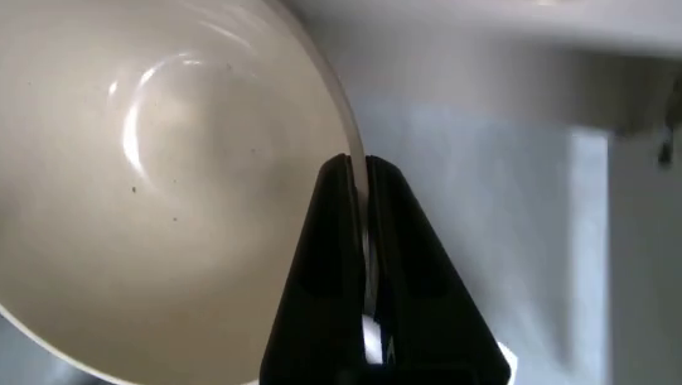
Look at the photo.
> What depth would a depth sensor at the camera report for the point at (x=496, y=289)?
Around 65.9 cm
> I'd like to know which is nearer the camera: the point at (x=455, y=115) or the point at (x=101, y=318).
The point at (x=101, y=318)
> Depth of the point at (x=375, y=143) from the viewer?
Around 67.2 cm
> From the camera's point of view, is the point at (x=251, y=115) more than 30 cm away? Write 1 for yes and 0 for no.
0
